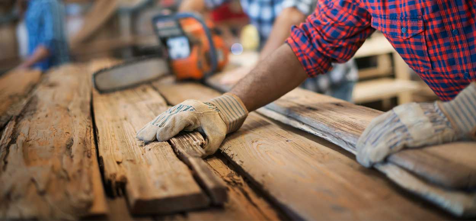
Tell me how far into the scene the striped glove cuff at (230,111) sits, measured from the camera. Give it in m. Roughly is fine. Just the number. 1.18
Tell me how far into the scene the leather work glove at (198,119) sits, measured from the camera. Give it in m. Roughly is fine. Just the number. 1.12
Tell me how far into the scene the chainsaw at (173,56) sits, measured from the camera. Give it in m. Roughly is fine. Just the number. 2.03
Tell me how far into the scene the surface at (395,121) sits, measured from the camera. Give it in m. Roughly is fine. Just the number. 0.95
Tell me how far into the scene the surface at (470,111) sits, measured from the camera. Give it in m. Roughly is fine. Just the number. 0.89
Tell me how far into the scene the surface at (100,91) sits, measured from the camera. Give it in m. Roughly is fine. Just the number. 1.78
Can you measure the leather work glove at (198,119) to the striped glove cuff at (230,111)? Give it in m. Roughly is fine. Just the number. 0.10
